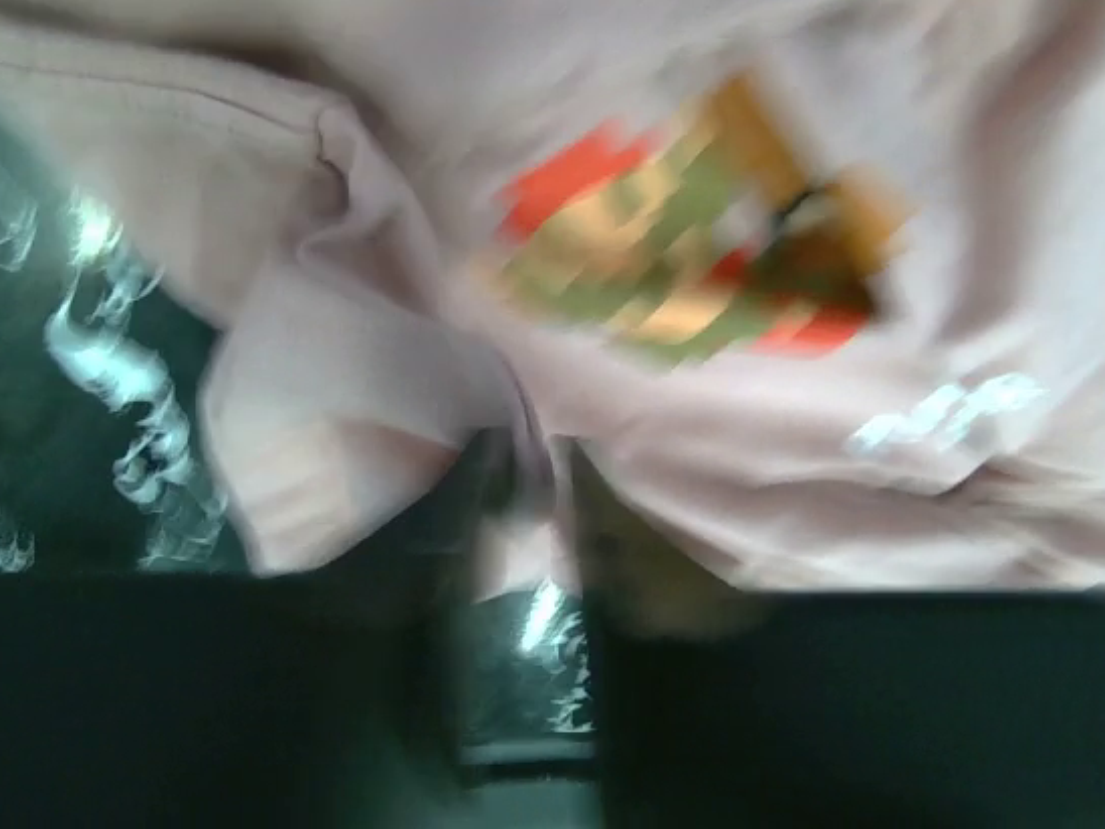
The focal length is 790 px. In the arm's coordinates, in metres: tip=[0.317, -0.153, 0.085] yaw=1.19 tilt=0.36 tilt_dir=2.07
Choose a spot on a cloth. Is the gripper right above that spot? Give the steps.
Cloth: pixel (962, 31)
Spot straight below the gripper: (512, 408)
Offset right in the picture ≈ 0.119 m
Offset up in the picture ≈ 0.061 m
Picture right, in the arm's axes = (cos(yaw), sin(yaw)) = (cos(1.19), sin(1.19)) = (0.372, 0.928)
Picture up, in the arm's axes = (-sin(yaw), cos(yaw)) = (-0.928, 0.372)
Move = offset right * picture right + offset up * picture up = 0.119 * (0.372, 0.928) + 0.061 * (-0.928, 0.372) = (-0.012, 0.133) m
New position = tip + move = (0.317, -0.153) + (-0.012, 0.133) = (0.305, -0.020) m
Distance to move = sqrt((-0.012)^2 + 0.133^2) = 0.134 m
Lined up (within 0.02 m)? 0.134 >= 0.02, so no
